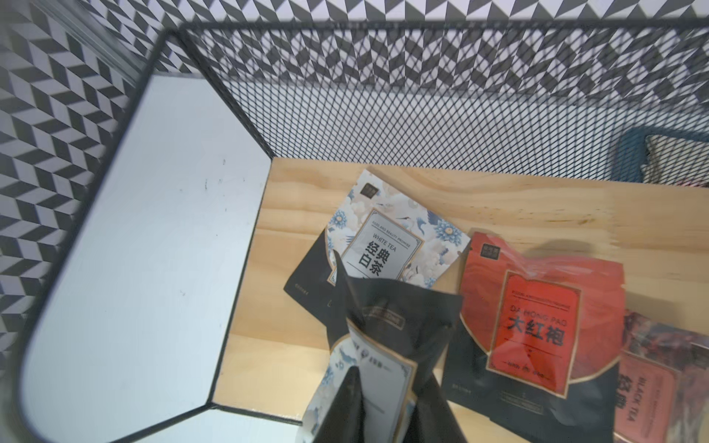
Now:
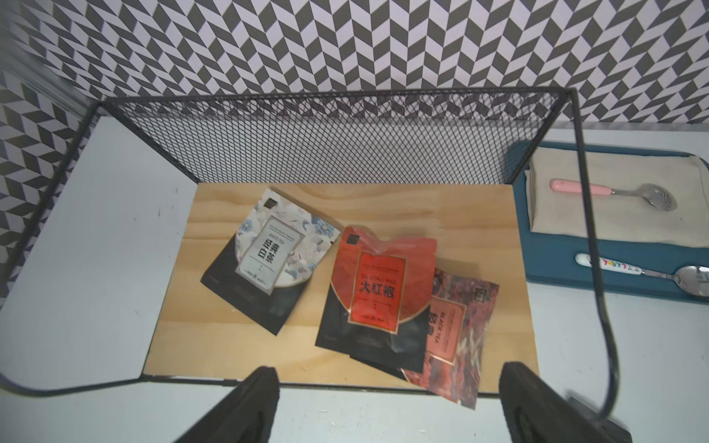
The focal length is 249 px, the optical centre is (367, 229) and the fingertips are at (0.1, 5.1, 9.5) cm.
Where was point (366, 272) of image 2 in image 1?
[517, 303]
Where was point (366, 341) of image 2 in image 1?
[518, 402]
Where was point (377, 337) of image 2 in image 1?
[536, 399]
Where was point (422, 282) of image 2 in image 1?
[607, 328]
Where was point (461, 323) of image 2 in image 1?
[672, 398]
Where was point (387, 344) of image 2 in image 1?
[551, 411]
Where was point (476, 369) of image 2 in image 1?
out of view
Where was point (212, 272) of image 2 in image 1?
[299, 279]
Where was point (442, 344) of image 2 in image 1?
[641, 425]
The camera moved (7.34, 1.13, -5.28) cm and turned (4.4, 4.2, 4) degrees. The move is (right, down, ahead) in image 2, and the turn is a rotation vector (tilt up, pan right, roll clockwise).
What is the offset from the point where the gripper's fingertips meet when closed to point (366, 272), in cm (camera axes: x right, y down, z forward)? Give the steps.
In image 1: (517, 303)
Lens distortion: small
With the camera's turn undone = (517, 303) rotated by (-4.4, -4.2, -4) degrees = (502, 311)
Disparity in x = 502 − 366 = 136 px
Pixels from centre = 502 − 367 = 135 px
Depth = (focal length × move right − pixels from centre × move ahead) ÷ disparity = (249 × 7.34 − 135 × (-5.28)) ÷ 136 = (1827.66 − (-712.8)) ÷ 136 = 2540.46 ÷ 136 = 18.7 cm
Right of the camera ≈ -0.1 cm
Down from the camera ≈ 3.0 cm
From the fingertips = (right, down, depth) − fingertips = (-0.1, 3.0, 18.7) − (0.1, 5.1, 9.5) = (-0.2, -2.1, 9.2) cm
Is that point where the fingertips would close? no
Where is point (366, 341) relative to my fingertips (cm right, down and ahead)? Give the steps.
In image 1: (518, 402)
Lens distortion: small
With the camera's turn undone = (518, 402) rotated by (-4.4, -4.2, -4) degrees = (514, 413)
Disparity in x = 514 − 366 = 148 px
Pixels from centre = 514 − 367 = 147 px
Depth = (focal length × move right − pixels from centre × move ahead) ÷ disparity = (249 × 7.34 − 147 × (-5.28)) ÷ 148 = (1827.66 − (-776.16)) ÷ 148 = 2603.82 ÷ 148 = 17.6 cm
Right of the camera ≈ -0.1 cm
Down from the camera ≈ 7.4 cm
From the fingertips = (right, down, depth) − fingertips = (-0.1, 7.4, 17.6) − (0.1, 5.1, 9.5) = (-0.2, 2.3, 8.1) cm
Is that point where the fingertips would close? no
